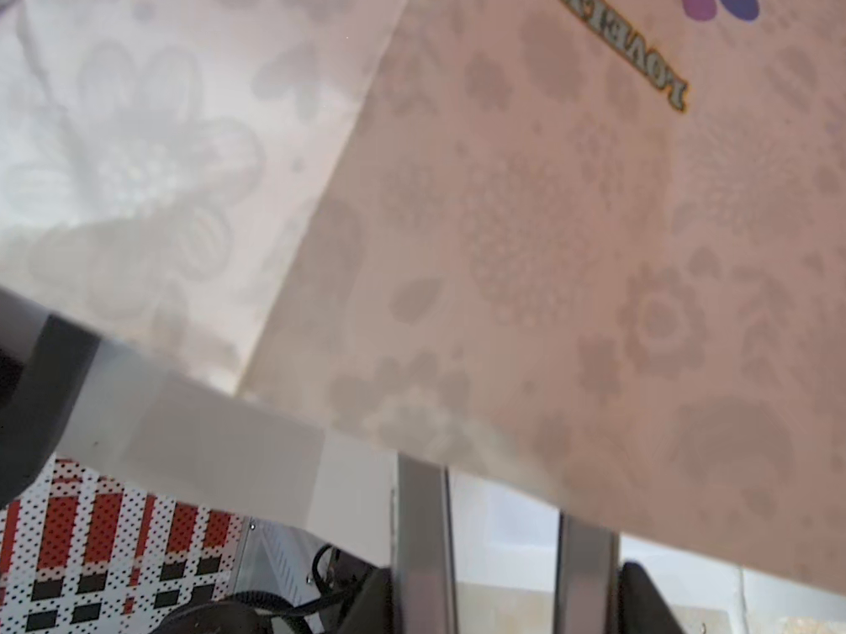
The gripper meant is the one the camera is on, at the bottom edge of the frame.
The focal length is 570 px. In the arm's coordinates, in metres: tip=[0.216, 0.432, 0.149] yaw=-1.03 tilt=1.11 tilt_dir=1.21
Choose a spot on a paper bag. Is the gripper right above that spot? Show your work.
Paper bag: pixel (415, 113)
Going straight down, the gripper lands at: (495, 605)
Offset right in the image ≈ 0.021 m, after correcting for the viewing angle (in raw pixels, the point is left of the landing spot)
Offset up in the image ≈ 0.064 m
Image right, in the arm's axes = (cos(yaw), sin(yaw)) = (cos(-1.03), sin(-1.03)) = (0.515, -0.857)
Image up, in the arm's axes = (-sin(yaw), cos(yaw)) = (0.857, 0.515)
Move = offset right × image right + offset up × image up = 0.021 × (0.515, -0.857) + 0.064 × (0.857, 0.515) = (0.066, 0.015) m
Goal = tip + move = (0.216, 0.432) + (0.066, 0.015) = (0.282, 0.447) m
Distance to move = √(0.066² + 0.015²) = 0.068 m
Lined up (within 0.02 m)? 0.068 ≥ 0.02, so no
